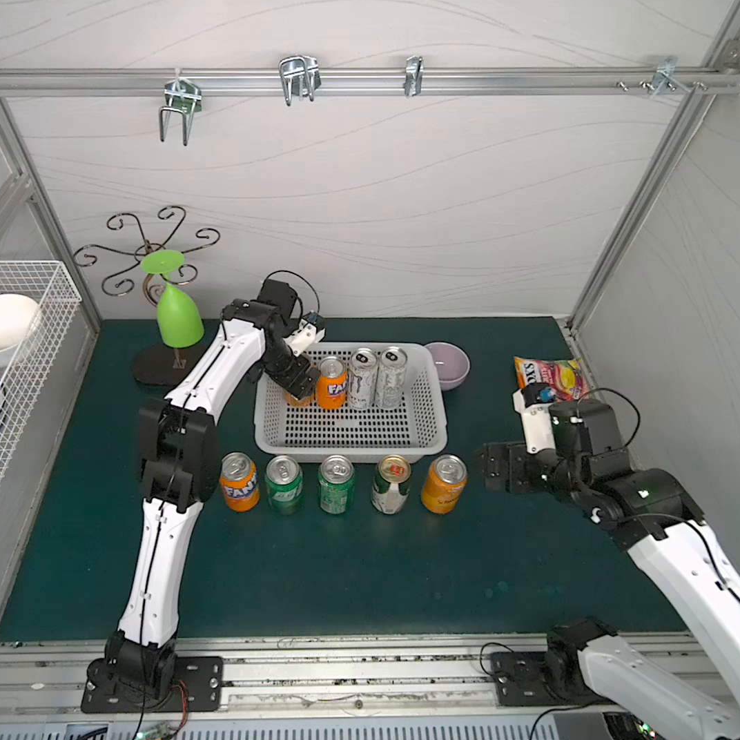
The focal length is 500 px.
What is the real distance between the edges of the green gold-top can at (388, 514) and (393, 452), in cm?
12.0
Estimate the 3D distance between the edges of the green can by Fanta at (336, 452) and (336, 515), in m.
0.117
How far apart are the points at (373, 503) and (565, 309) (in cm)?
73.9
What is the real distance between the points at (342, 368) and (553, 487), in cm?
47.4
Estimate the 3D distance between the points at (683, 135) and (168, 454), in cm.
102.9
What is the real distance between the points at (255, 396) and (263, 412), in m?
0.034
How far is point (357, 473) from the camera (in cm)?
86.9
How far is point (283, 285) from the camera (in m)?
0.839
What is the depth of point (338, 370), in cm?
100.1
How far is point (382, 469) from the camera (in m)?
0.866
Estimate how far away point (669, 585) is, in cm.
48.0
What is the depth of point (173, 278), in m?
0.844
